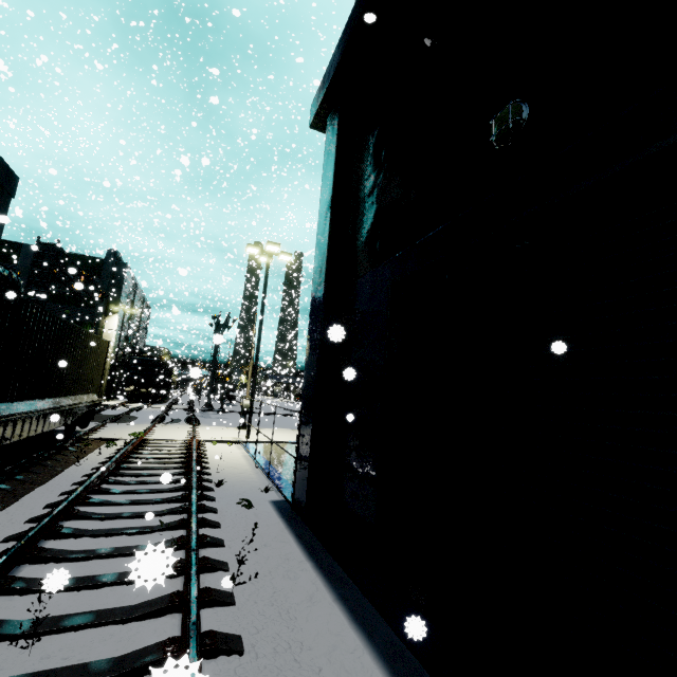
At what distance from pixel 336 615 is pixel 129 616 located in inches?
88.2

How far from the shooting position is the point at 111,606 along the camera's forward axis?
3.72 m

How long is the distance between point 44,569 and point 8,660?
1.67 metres

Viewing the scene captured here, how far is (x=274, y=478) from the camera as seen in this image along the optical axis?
9953mm

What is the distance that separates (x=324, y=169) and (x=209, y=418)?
81.0 feet

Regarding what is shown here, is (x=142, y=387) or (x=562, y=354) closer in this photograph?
(x=562, y=354)

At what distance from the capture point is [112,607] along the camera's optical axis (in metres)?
3.62

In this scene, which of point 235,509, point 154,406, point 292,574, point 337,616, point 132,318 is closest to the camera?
point 337,616

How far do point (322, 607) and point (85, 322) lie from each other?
40653 mm

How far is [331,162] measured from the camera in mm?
8391

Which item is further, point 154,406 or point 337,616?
point 154,406

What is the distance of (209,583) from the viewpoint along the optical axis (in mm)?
4242

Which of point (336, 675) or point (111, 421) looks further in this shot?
point (111, 421)

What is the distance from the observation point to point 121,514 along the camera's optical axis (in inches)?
242

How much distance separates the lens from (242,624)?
11.8 feet

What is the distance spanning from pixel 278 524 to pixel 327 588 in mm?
2356

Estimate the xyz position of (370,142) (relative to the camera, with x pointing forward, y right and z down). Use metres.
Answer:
(7.57, 0.72, -4.39)

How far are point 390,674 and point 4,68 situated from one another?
596 inches

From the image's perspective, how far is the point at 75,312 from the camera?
34.8 meters

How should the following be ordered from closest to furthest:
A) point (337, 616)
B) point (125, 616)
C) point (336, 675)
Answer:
point (336, 675)
point (125, 616)
point (337, 616)

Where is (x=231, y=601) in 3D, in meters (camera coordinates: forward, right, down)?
(3.88, -1.23, 3.01)

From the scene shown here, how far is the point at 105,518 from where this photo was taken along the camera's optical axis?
5.97 m

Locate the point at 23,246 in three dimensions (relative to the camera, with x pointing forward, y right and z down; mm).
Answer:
(33594, -31232, -9081)
